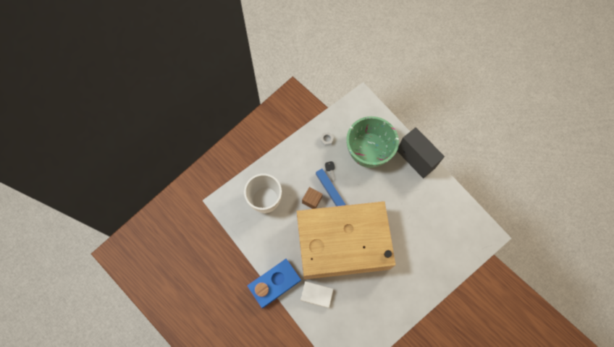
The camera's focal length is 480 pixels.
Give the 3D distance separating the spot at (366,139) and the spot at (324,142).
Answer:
9 centimetres
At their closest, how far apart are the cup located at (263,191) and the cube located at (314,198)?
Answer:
4 centimetres
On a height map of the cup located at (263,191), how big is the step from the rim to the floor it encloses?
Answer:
6 centimetres
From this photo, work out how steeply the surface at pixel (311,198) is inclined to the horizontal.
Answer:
0 degrees
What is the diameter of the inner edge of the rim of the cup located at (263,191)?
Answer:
7 centimetres
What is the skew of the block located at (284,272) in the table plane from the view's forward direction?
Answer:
54 degrees
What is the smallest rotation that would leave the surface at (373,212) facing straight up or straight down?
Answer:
0 degrees
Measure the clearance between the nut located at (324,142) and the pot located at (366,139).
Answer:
3 centimetres
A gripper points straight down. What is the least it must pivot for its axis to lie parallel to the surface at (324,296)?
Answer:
90 degrees
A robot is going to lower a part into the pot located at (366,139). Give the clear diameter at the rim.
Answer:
10 centimetres
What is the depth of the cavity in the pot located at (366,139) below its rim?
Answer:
5 centimetres
